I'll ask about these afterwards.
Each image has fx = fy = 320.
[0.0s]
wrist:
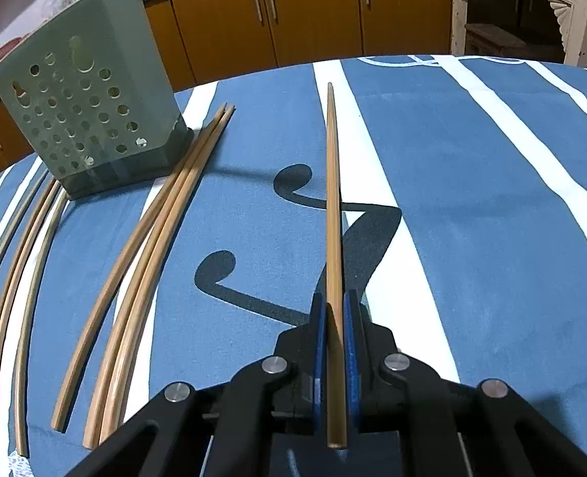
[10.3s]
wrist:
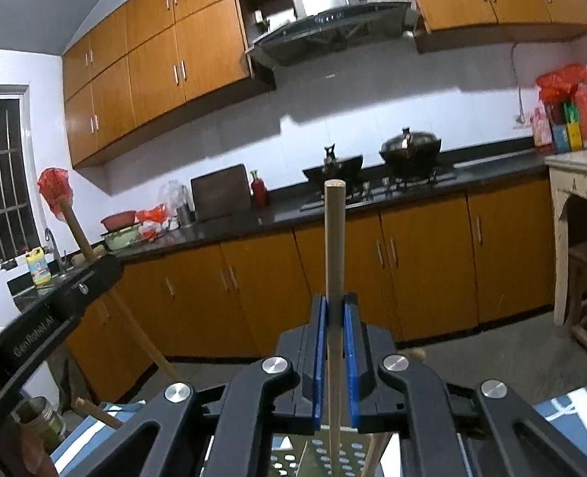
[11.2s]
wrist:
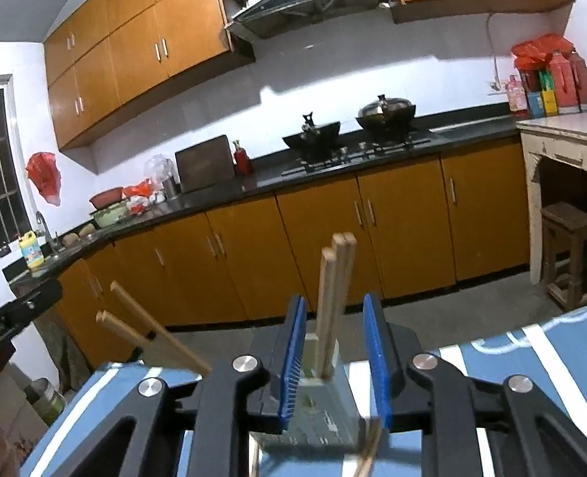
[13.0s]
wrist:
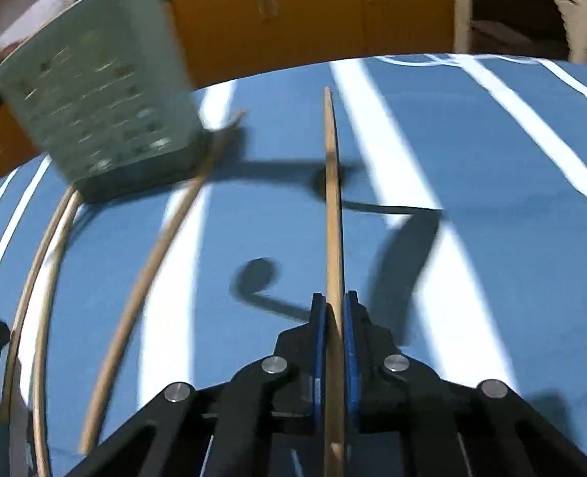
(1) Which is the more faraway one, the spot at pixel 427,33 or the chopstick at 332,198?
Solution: The spot at pixel 427,33 is deeper.
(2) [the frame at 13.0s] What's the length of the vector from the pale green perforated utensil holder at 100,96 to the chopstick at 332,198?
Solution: That's roughly 15.8 centimeters.
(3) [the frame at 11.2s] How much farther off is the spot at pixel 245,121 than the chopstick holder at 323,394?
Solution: Depth difference is 166.2 centimeters.
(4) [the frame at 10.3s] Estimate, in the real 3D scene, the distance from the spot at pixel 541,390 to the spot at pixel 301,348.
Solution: Around 127.7 centimeters.
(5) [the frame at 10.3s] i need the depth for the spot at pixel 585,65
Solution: I'd say 108.3 centimeters.
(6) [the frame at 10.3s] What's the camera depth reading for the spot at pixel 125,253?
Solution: About 180.6 centimeters.
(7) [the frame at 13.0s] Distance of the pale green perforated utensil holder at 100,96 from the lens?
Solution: Roughly 15.6 centimeters from the viewpoint.
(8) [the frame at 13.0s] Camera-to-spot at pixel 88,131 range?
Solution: 17.6 centimeters or so.
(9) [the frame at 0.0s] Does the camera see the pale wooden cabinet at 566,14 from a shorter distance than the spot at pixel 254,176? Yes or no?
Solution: no
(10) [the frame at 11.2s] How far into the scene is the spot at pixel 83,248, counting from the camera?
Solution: Somewhere near 155.0 centimeters.
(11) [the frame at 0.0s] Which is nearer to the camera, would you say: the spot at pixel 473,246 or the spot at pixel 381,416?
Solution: The spot at pixel 381,416, by the look of it.
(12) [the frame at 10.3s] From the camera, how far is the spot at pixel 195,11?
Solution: 142.0 centimeters, roughly.
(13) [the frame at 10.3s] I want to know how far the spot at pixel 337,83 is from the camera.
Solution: About 169.0 centimeters.
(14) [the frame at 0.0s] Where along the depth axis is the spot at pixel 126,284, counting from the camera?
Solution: Somewhere near 16.3 centimeters.
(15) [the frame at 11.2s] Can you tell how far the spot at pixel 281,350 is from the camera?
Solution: 9.1 centimeters or so.
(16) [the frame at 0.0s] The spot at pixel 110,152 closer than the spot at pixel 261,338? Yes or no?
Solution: no
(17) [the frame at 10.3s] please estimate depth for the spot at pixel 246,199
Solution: 196.9 centimeters, roughly.
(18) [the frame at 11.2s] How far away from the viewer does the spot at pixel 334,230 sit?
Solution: Depth: 144.9 centimeters.
